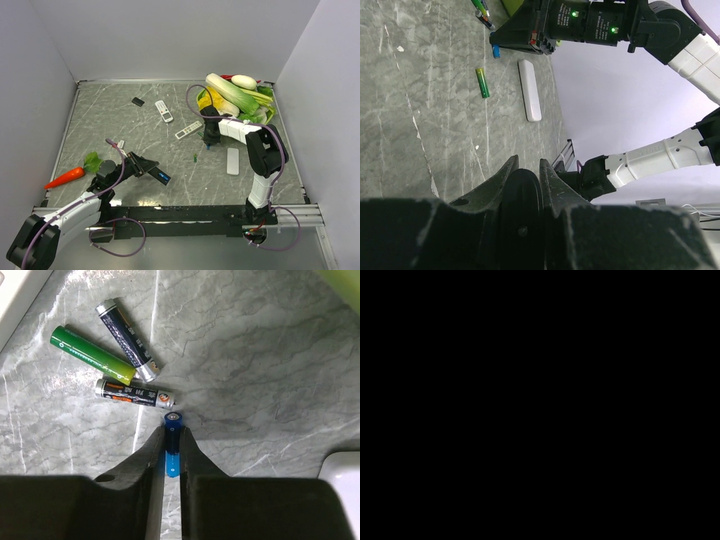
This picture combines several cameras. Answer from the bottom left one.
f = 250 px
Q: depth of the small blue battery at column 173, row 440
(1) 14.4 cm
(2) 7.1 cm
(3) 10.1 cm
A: (1)
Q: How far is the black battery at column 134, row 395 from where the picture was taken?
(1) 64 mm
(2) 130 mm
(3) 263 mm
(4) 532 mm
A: (2)
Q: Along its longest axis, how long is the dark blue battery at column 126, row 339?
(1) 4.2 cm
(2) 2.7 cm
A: (1)
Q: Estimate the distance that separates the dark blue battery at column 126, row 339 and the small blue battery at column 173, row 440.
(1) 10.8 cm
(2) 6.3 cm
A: (2)
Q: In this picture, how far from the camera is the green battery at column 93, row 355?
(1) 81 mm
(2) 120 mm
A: (2)
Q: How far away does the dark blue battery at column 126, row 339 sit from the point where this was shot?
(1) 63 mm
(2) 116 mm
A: (2)
